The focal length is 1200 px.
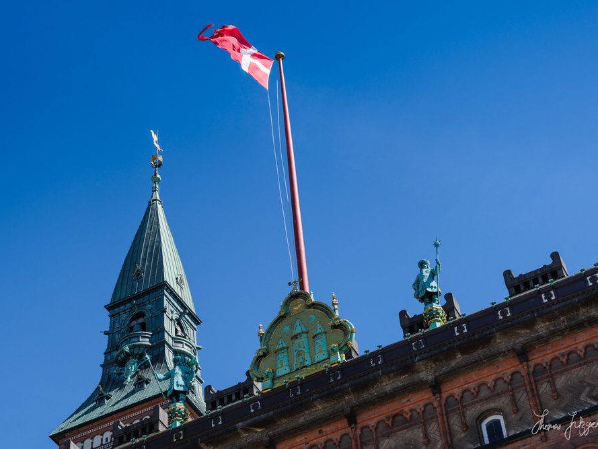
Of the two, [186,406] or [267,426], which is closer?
[267,426]

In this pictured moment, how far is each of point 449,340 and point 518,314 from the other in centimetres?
279

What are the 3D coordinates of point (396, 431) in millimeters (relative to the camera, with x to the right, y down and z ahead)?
(3658, 7770, 44932)

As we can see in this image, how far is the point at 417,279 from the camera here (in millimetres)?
49899

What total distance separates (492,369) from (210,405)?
44.5 ft

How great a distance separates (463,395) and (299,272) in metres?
16.7

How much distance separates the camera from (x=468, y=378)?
4455 cm

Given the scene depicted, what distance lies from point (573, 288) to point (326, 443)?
11.1 m

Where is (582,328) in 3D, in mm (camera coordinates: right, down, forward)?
(10268, 3771, 43329)

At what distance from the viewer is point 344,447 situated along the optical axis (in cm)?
4562

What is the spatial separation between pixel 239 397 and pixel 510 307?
12710 millimetres

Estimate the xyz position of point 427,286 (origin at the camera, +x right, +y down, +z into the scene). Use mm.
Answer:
(5284, 2545, 49274)

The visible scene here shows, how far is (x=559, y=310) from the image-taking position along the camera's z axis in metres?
43.6

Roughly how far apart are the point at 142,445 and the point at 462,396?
14177mm

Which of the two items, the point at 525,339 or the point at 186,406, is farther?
the point at 186,406

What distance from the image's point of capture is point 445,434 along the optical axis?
143 ft

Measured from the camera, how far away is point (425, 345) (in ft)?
150

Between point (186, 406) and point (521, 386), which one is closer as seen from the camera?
point (521, 386)

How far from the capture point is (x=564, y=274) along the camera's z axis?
46.5 metres

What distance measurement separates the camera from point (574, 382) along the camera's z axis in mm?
42455

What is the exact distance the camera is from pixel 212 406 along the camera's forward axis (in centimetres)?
5176
